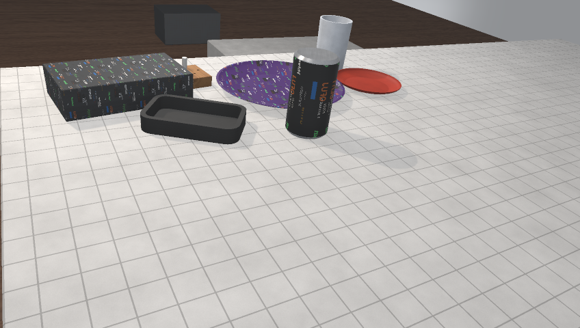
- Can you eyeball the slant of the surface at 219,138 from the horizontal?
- 90 degrees
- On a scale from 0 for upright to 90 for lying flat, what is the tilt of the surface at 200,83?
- 0 degrees
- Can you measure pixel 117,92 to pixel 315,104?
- 290 mm
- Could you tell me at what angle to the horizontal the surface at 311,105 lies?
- 90 degrees
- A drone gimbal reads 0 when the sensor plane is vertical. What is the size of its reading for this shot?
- 31 degrees
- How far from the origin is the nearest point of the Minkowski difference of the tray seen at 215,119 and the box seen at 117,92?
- 8 mm
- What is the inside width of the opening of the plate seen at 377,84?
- 132 mm
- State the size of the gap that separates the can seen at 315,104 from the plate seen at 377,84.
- 165 mm
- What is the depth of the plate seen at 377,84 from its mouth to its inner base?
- 12 mm
